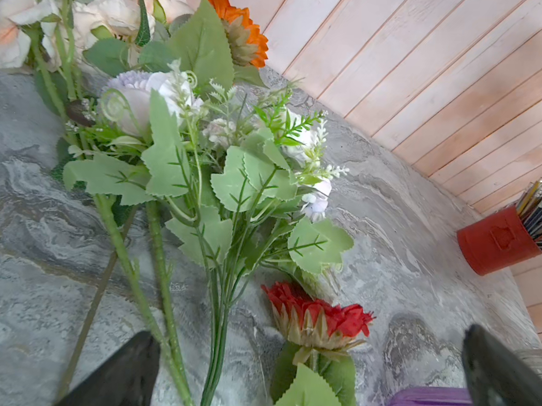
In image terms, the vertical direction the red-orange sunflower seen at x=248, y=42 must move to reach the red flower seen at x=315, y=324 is down.
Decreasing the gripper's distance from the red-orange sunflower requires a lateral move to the left.
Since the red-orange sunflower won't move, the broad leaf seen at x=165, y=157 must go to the right in the image to meet it.
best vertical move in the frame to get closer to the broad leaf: up
